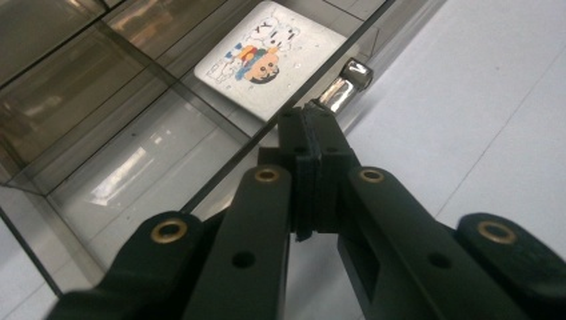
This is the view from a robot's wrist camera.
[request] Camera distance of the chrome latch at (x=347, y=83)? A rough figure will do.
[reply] Close to 11 cm.
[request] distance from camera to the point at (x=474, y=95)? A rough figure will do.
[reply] Somewhere near 12 cm.
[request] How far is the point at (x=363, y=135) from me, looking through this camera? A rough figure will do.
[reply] The camera is 12 cm from the point at (x=363, y=135).
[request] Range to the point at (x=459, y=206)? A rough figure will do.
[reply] It's 11 cm away.
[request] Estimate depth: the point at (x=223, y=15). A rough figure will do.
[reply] Looks like 16 cm.
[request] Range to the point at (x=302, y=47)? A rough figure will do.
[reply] 13 cm.
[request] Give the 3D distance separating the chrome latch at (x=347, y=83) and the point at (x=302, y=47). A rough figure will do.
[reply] That's roughly 4 cm.
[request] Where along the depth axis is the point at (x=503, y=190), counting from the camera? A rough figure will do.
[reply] I'd estimate 11 cm.
